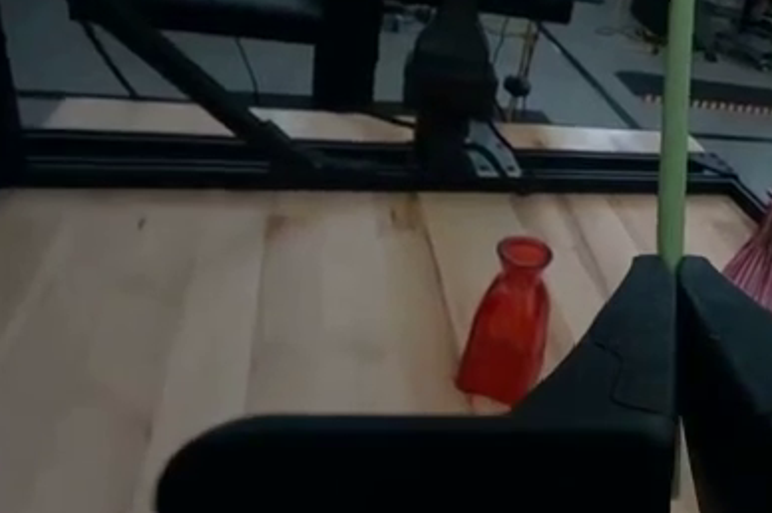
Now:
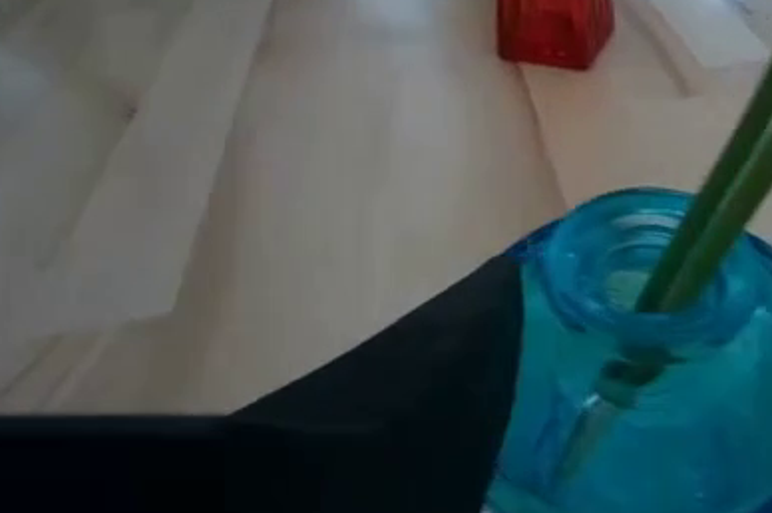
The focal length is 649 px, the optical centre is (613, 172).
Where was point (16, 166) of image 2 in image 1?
[51, 486]
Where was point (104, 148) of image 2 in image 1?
[130, 467]
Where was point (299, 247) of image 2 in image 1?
out of view
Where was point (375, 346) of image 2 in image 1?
on the gripper
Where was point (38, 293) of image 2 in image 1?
out of view
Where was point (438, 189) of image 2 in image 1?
out of view
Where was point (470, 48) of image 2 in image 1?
[430, 369]
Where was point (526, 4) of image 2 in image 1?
[484, 354]
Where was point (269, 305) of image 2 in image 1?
out of view
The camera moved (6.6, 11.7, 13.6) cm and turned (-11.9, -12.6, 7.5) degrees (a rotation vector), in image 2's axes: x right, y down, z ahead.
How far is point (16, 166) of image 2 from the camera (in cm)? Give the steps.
Match in image 1: (51, 486)
Lens distortion: too large to triangulate
Estimated depth ~ 27.1 cm
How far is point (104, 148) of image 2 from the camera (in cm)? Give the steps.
Match in image 1: (130, 467)
Lens distortion: small
With the camera's turn undone = (130, 467) rotated by (11.9, 12.6, -7.5) degrees = (373, 334)
Disparity in x = 373 - 104 = 269 px
Pixels from centre = 373 - 613 = -240 px
Depth = (focal length * move right - pixels from centre * move ahead) / disparity = (649 * 6.6 - (-240) * 13.6) / 269 = (4283.4 - (-3264)) / 269 = 7547.4 / 269 = 28.1 cm
